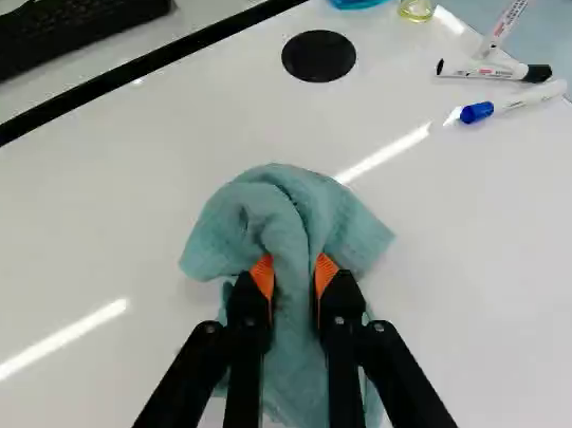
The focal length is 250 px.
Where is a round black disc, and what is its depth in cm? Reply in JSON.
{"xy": [318, 55], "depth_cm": 30.6}
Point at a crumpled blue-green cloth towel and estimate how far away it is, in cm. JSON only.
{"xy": [289, 204], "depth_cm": 15.4}
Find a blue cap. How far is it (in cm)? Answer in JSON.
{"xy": [477, 112], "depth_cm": 25.1}
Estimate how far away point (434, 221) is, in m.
0.230
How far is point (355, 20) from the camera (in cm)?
32.8
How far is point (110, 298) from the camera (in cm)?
21.4
